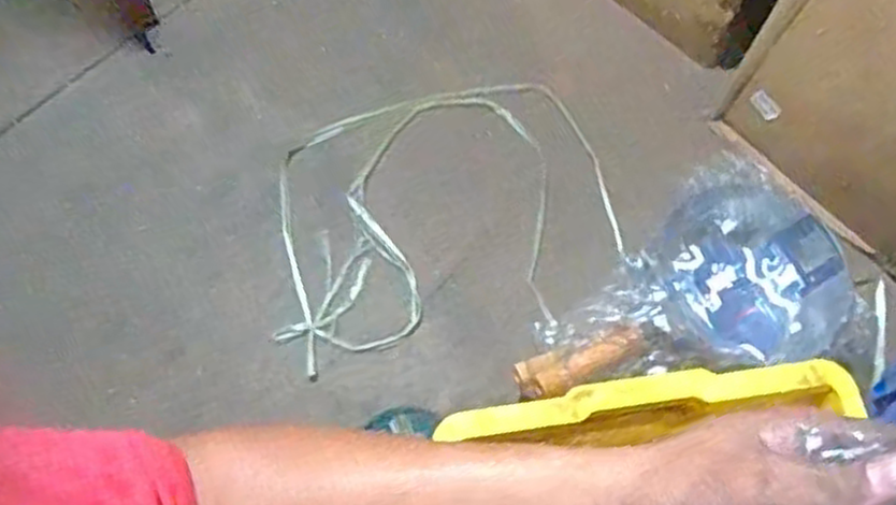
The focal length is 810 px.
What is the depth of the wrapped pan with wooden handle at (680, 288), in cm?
92.9
